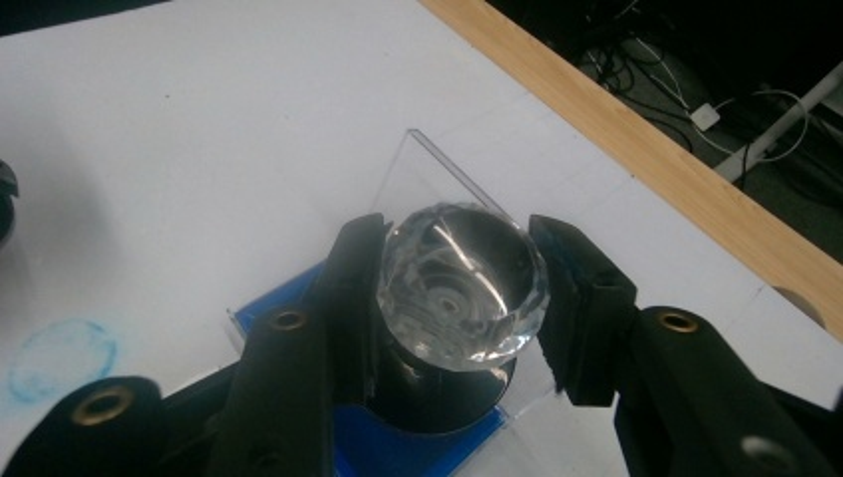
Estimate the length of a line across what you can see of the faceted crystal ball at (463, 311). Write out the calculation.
Real size ~ 3.5 cm
Opposite edges: (463, 205), (463, 370)
Size in the image = 370 - 205 = 165 px
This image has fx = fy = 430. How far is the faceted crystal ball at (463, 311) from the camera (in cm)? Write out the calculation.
Depth = focal length * real size / size in the image = 430 * 3.5 / 165 = 9.1 cm
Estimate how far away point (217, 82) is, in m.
0.352
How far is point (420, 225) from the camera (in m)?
0.095
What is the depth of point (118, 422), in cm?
5.5
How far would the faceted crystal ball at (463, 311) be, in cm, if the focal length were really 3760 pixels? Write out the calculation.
Depth = focal length * real size / size in the image = 3760 * 3.5 / 165 = 79.8 cm
